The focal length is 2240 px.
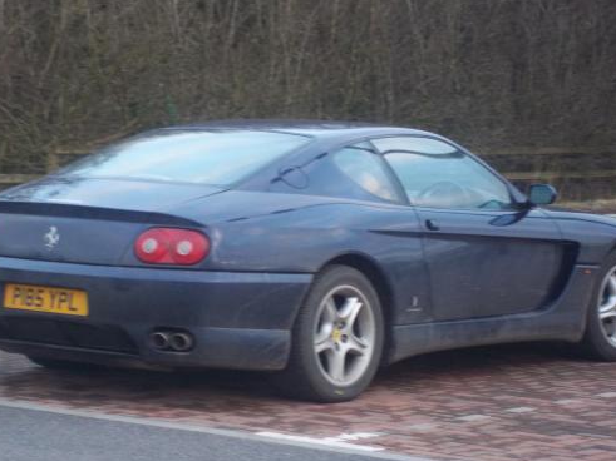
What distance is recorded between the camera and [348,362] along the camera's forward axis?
1112 centimetres

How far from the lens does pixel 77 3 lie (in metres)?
32.6

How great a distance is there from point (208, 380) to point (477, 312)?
1.50 m

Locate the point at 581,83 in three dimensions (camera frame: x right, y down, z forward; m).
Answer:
(4.95, -2.67, 40.60)

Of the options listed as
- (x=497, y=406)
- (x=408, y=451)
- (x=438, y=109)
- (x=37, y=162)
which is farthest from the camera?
(x=438, y=109)

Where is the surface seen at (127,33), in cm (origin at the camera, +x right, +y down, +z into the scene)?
(-266, -291, 3302)

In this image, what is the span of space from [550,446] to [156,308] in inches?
73.8

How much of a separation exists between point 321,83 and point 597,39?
733 centimetres

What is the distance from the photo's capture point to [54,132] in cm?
3198

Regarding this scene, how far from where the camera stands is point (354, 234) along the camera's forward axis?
36.1ft

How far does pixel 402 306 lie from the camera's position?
1140cm

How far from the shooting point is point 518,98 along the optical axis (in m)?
39.8

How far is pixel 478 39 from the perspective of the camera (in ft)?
129

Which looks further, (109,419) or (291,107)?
(291,107)

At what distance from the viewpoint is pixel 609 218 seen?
1363 centimetres

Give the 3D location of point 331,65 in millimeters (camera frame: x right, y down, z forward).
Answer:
(386, -2673, 36320)

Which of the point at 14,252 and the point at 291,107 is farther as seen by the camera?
the point at 291,107

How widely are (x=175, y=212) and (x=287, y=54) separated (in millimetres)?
25350

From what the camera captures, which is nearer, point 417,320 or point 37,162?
point 417,320

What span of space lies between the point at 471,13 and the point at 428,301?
27970 mm

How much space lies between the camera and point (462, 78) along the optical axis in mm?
38571

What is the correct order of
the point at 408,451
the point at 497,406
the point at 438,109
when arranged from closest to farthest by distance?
1. the point at 408,451
2. the point at 497,406
3. the point at 438,109

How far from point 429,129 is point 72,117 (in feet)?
25.2
